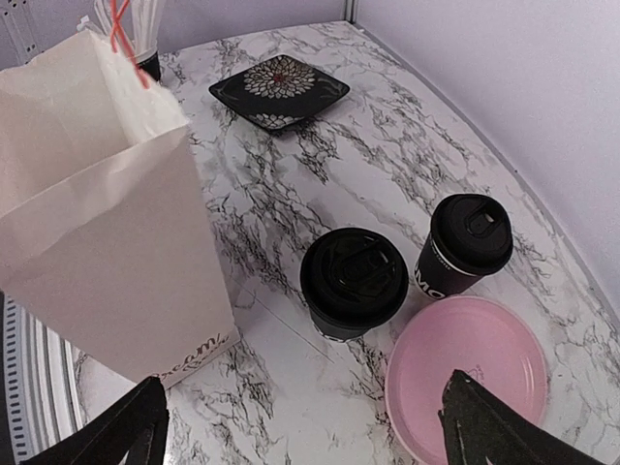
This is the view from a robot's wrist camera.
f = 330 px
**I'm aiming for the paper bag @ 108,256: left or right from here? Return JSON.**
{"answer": "left"}

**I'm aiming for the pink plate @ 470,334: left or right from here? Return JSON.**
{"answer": "right"}

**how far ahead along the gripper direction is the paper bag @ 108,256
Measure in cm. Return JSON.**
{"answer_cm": 6.2}

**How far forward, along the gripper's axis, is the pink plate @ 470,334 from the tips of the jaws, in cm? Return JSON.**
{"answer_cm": 18.8}

